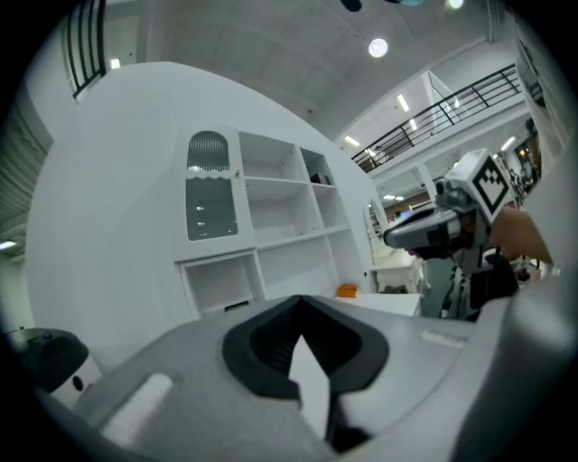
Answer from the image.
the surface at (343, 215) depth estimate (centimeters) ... 95.2
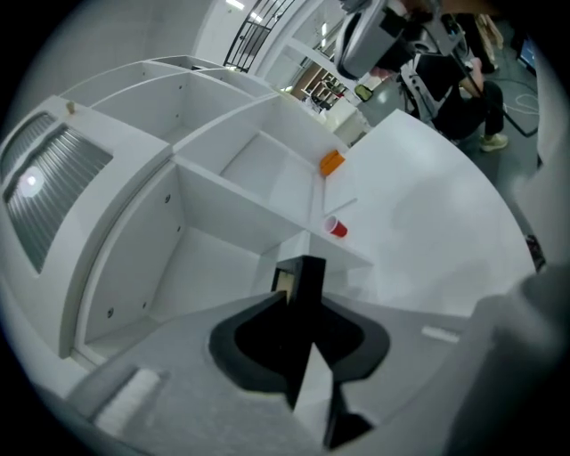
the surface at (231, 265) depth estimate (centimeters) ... 35.0
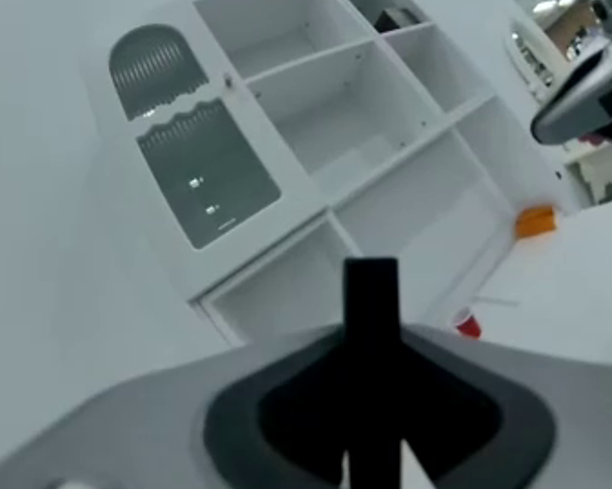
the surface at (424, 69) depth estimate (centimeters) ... 78.0
